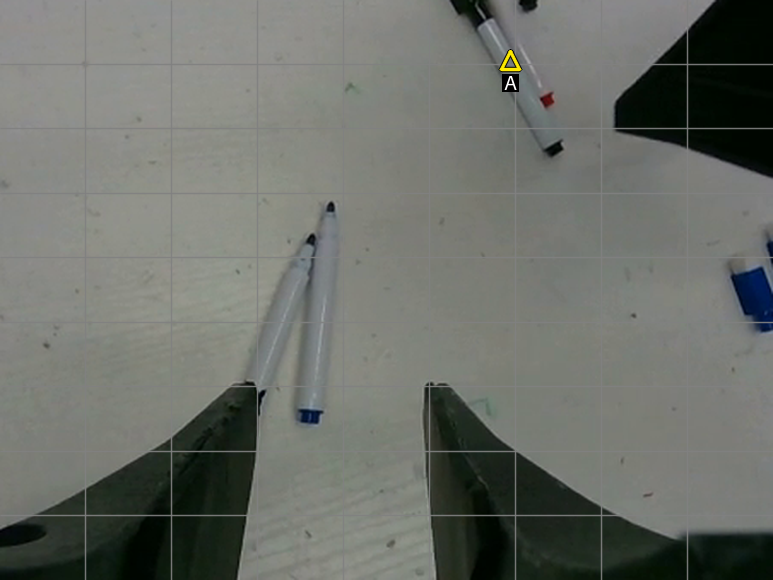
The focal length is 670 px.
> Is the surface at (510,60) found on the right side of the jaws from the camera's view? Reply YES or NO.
YES
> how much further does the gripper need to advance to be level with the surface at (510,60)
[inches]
8.2
